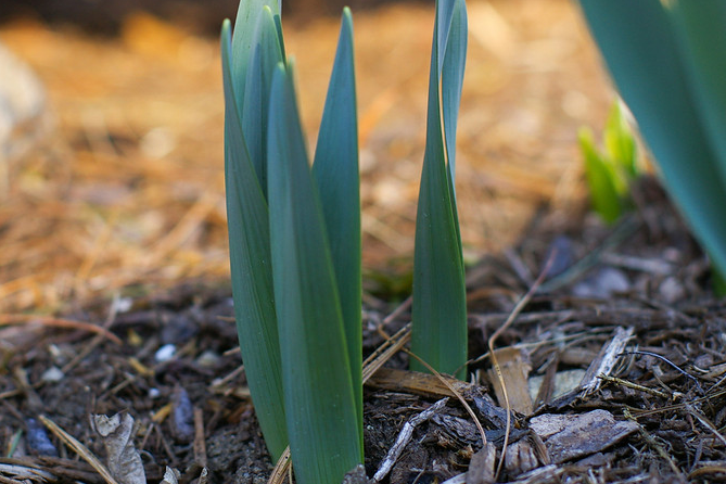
What is the true 3D distance from the twig at (406,437) to the wood chip at (580,433)?
1.6 in
Quick one: depth of the green leaf at (442,137)?
9.0 in
What's the real length of the wood chip at (580,433), longest dimension?
1.0 in
Quick one: depth of the wood chip at (580,433)?
9.7 in
